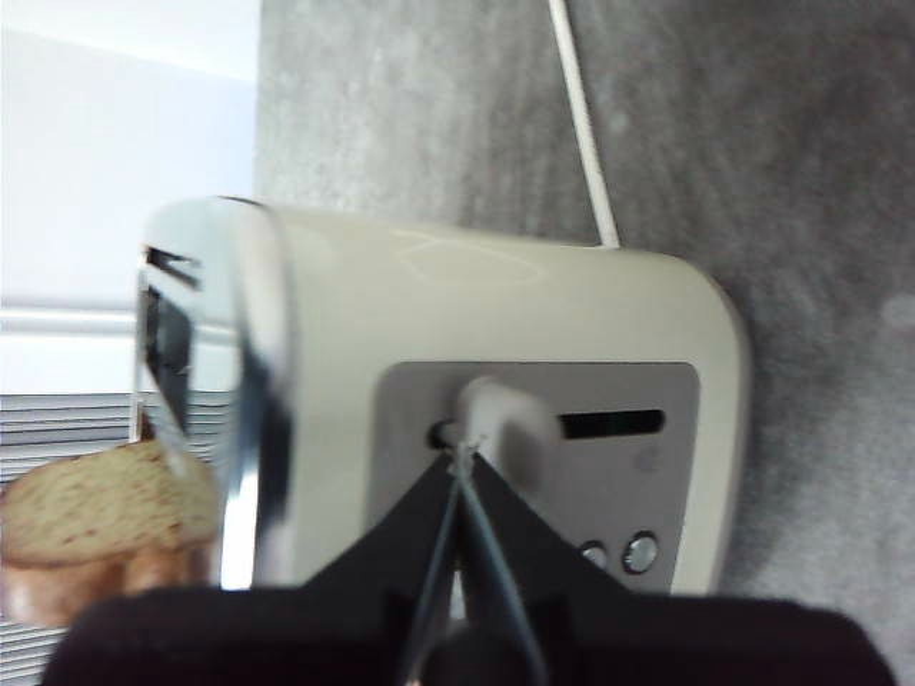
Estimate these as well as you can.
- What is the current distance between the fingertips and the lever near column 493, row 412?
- 0.023 m
